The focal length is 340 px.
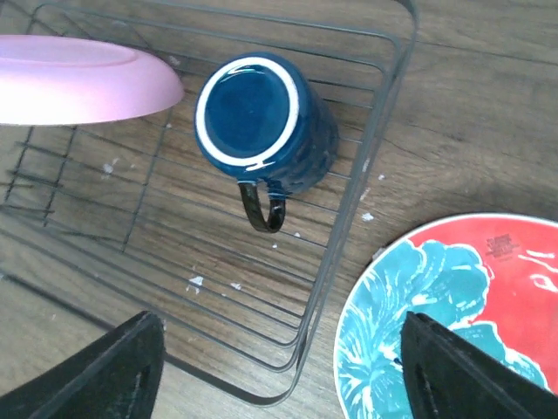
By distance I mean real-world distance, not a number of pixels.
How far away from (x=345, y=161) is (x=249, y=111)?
0.387ft

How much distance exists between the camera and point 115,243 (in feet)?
1.193

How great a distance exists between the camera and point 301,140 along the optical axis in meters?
0.205

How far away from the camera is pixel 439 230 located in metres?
0.243

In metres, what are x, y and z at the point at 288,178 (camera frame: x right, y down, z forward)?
(0.008, -0.021, 0.236)

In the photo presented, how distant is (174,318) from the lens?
33.4 centimetres

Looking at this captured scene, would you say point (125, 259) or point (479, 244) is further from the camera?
point (125, 259)

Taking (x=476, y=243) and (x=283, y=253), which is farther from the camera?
(x=283, y=253)

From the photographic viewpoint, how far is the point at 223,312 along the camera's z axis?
0.322 metres

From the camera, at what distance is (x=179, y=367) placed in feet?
1.083

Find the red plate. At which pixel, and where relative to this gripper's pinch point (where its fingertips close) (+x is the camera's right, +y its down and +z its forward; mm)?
(453, 305), offset (129, 37, 155)

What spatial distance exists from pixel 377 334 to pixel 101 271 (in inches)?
11.40

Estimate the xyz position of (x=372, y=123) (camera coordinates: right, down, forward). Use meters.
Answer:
(0.084, -0.075, 0.298)

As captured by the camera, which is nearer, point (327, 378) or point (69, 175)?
point (327, 378)

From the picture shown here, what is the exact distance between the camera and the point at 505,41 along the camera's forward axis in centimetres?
27.4

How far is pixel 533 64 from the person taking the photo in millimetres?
266

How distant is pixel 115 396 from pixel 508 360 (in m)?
0.267

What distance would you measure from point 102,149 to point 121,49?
0.399 ft
